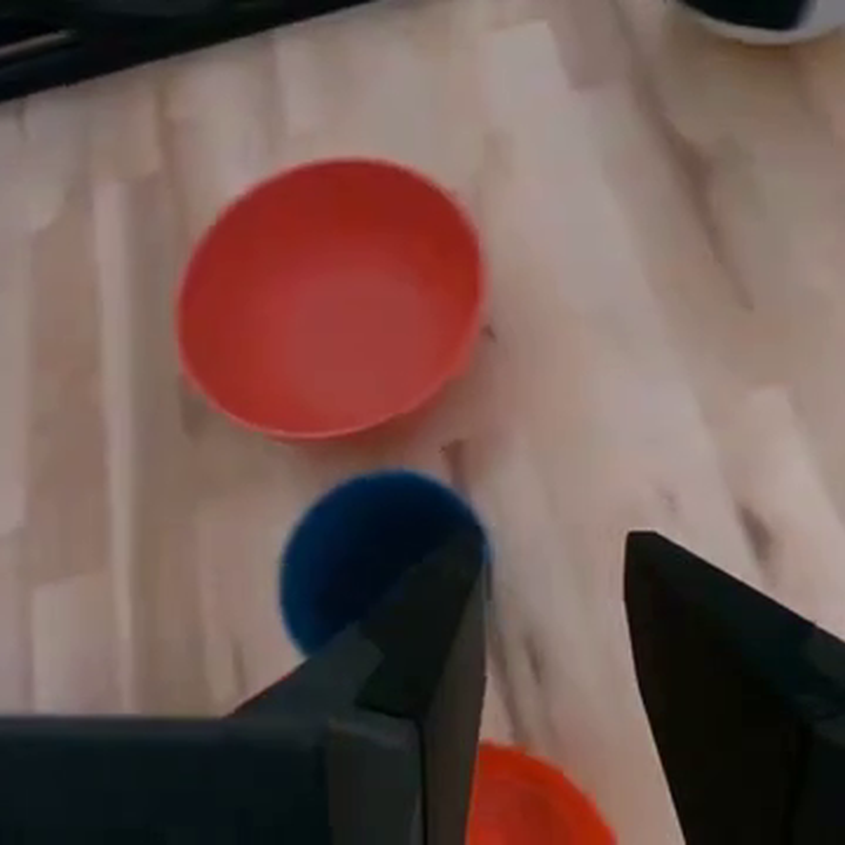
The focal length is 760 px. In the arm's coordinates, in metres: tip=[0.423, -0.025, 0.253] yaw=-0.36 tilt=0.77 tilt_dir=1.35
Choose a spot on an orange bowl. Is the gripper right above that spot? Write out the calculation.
Orange bowl: pixel (526, 808)
Spot straight below the gripper: (578, 693)
Offset right in the image ≈ -0.024 m
Offset up in the image ≈ -0.047 m
Image right, in the arm's axes = (cos(yaw), sin(yaw)) = (cos(-0.36), sin(-0.36)) = (0.936, -0.352)
Image up, in the arm's axes = (-sin(yaw), cos(yaw)) = (0.352, 0.936)
Move = offset right * image right + offset up * image up = -0.024 * (0.936, -0.352) + (-0.047) * (0.352, 0.936) = (-0.039, -0.036) m
New position = tip + move = (0.423, -0.025) + (-0.039, -0.036) = (0.384, -0.061) m
Distance to move = sqrt((-0.039)^2 + (-0.036)^2) = 0.053 m
Lined up (within 0.02 m)? 0.053 >= 0.02, so no
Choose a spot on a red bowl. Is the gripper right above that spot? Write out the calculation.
Red bowl: pixel (334, 296)
Spot straight below the gripper: (578, 693)
Offset right in the image ≈ -0.124 m
Offset up in the image ≈ 0.203 m
Image right, in the arm's axes = (cos(yaw), sin(yaw)) = (cos(-0.36), sin(-0.36)) = (0.936, -0.352)
Image up, in the arm's axes = (-sin(yaw), cos(yaw)) = (0.352, 0.936)
Move = offset right * image right + offset up * image up = -0.124 * (0.936, -0.352) + 0.203 * (0.352, 0.936) = (-0.045, 0.234) m
New position = tip + move = (0.423, -0.025) + (-0.045, 0.234) = (0.378, 0.209) m
Distance to move = sqrt((-0.045)^2 + 0.234^2) = 0.238 m
Lined up (within 0.02 m)? 0.238 >= 0.02, so no
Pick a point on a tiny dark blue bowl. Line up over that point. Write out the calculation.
Tiny dark blue bowl: pixel (374, 552)
Spot straight below the gripper: (578, 693)
Offset right in the image ≈ -0.081 m
Offset up in the image ≈ 0.052 m
Image right, in the arm's axes = (cos(yaw), sin(yaw)) = (cos(-0.36), sin(-0.36)) = (0.936, -0.352)
Image up, in the arm's axes = (-sin(yaw), cos(yaw)) = (0.352, 0.936)
Move = offset right * image right + offset up * image up = -0.081 * (0.936, -0.352) + 0.052 * (0.352, 0.936) = (-0.058, 0.077) m
New position = tip + move = (0.423, -0.025) + (-0.058, 0.077) = (0.365, 0.052) m
Distance to move = sqrt((-0.058)^2 + 0.077^2) = 0.096 m
Lined up before the move (within 0.02 m)? 0.096 >= 0.02, so no
